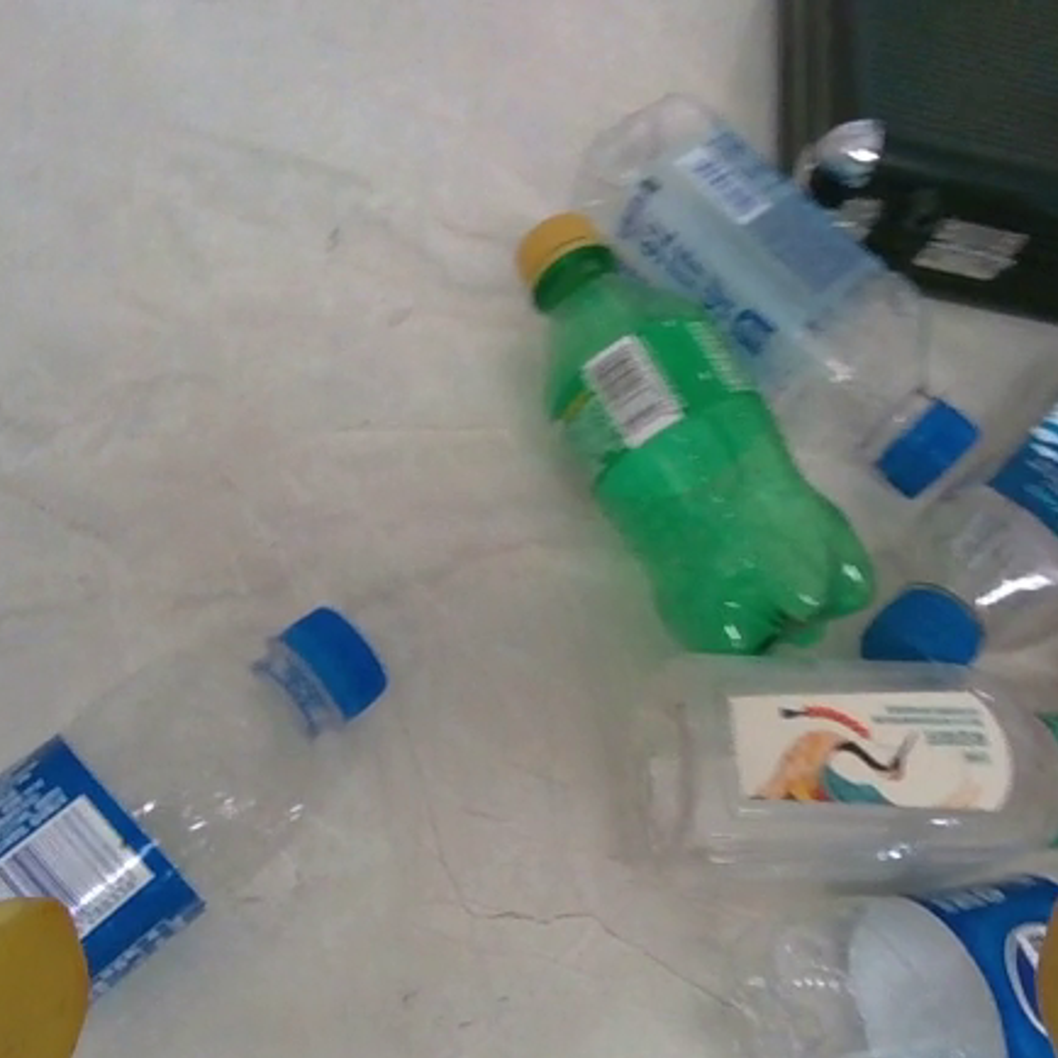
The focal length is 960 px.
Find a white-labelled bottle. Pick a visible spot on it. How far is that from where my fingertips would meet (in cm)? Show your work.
Where the fingertips would meet: at (559, 950), depth ≈ 9.3 cm
White-labelled bottle: at (839, 773), depth ≈ 23.5 cm
Forward = object depth - fingertip depth = 23.5 - 9.3 = 14.2 cm
Right of the fingertips ≈ 7.0 cm
Down from the fingertips ≈ 1.1 cm
Distance = √(forward² + right² + down²) = √(14.2² + 7.0² + 1.1²) = 15.9 cm
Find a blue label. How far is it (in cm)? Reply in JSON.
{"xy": [42, 834], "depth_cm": 20.3}
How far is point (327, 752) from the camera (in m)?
0.28
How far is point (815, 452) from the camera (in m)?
0.34
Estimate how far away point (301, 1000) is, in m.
0.25
